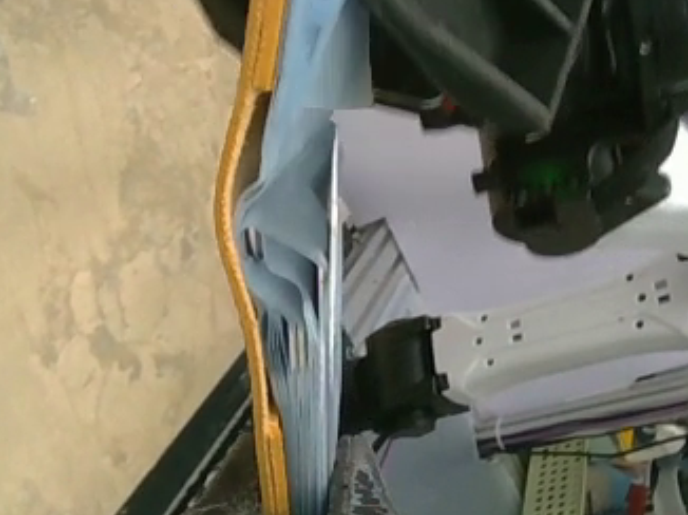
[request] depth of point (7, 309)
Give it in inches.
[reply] 19.3
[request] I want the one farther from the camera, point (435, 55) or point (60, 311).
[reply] point (60, 311)
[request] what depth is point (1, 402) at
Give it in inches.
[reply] 18.3
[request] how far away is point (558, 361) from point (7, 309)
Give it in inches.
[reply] 14.9
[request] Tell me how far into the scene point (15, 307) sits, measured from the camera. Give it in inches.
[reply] 19.5
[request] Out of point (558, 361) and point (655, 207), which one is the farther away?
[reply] point (558, 361)
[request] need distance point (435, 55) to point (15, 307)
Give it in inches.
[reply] 15.7
